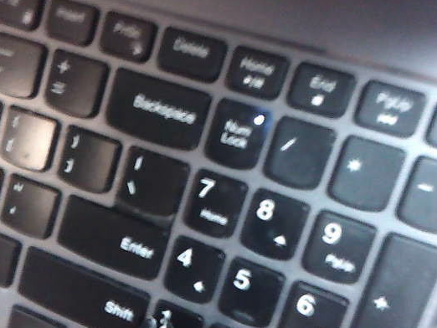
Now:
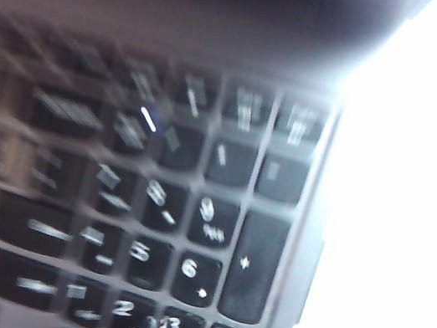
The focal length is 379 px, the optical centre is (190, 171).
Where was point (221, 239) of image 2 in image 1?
[349, 272]
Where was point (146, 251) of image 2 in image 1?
[248, 278]
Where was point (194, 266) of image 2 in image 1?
[312, 303]
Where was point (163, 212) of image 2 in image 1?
[274, 235]
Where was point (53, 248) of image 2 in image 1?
[134, 266]
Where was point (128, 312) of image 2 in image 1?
out of view
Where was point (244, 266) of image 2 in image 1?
[378, 307]
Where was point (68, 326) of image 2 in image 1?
out of view
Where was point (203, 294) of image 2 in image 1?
out of view
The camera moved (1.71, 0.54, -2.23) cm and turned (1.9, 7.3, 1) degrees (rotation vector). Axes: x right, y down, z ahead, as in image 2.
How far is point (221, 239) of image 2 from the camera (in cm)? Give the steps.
Match in image 1: (349, 272)
Lens distortion: small
Corrected for the turn = (349, 272) rotated by (-1.9, -7.3, -1) degrees = (298, 279)
Shift in x = 298 - 221 = 77 px
Pixels from centre = 298 - 190 = 108 px
Depth = (focal length * move right - pixels from centre * move ahead) / shift = (379 * 1.71 - 108 * (-2.23)) / 77 = (648.09 - (-240.84)) / 77 = 888.93 / 77 = 11.5 cm
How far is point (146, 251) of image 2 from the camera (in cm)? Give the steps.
Match in image 1: (248, 278)
Lens distortion: small
Corrected for the turn = (248, 278) rotated by (-1.9, -7.3, -1) degrees = (202, 290)
Shift in x = 202 - 146 = 56 px
Pixels from centre = 202 - 190 = 12 px
Depth = (focal length * move right - pixels from centre * move ahead) / shift = (379 * 1.71 - 12 * (-2.23)) / 56 = (648.09 - (-26.76)) / 56 = 674.85 / 56 = 12.1 cm
